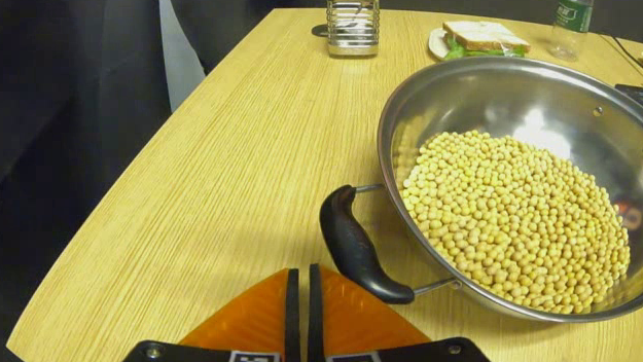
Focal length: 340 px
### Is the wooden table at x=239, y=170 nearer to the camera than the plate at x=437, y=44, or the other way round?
the wooden table

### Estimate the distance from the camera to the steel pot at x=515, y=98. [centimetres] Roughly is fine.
28 centimetres

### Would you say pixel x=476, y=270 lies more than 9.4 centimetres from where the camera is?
yes

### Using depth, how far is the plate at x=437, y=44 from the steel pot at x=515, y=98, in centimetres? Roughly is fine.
22 centimetres

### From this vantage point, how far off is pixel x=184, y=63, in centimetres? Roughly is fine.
72 centimetres

